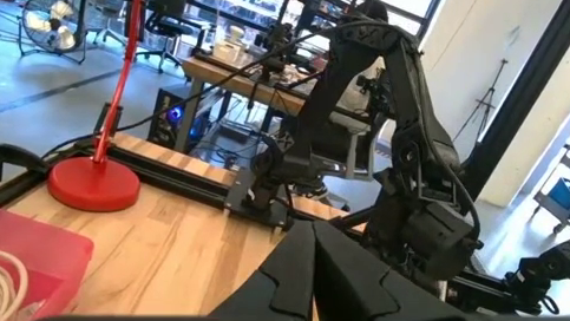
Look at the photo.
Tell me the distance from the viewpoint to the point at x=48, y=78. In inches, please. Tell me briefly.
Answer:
Looks like 135.6 inches.
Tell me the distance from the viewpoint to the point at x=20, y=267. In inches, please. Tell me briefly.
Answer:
Looks like 15.3 inches.
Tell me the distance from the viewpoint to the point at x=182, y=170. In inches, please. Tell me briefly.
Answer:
Looks like 32.2 inches.
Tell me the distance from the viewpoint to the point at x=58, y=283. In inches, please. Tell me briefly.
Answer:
Looks like 18.2 inches.
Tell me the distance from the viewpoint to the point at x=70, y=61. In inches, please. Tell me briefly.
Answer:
Looks like 159.7 inches.
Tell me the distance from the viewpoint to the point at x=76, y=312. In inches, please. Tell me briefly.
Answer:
Looks like 17.2 inches.
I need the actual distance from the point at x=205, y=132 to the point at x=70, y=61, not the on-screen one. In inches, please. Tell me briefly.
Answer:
Estimated: 86.2 inches.
